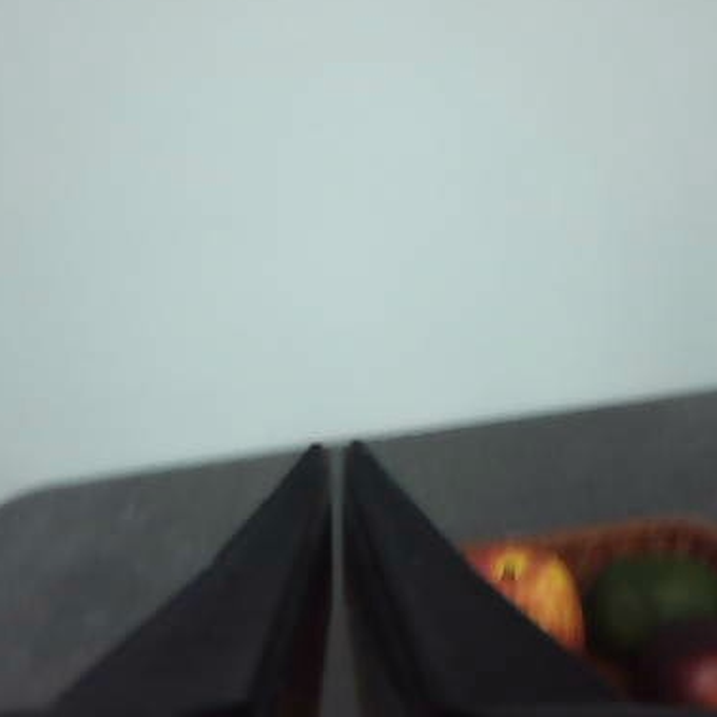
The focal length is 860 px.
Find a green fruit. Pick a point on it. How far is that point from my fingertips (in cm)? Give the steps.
Where the fingertips would meet: at (345, 469), depth ≈ 12.3 cm
Green fruit: at (641, 594), depth ≈ 46.8 cm
Ahead = object depth − fingertip depth = 46.8 − 12.3 = 34.5 cm
Right of the fingertips ≈ 16.3 cm
Down from the fingertips ≈ 15.0 cm
Total distance = √(ahead² + right² + down²) = √(34.5² + 16.3² + 15.0²) = 41.0 cm
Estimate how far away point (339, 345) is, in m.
0.79
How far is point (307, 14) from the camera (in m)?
0.72
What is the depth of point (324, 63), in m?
0.73
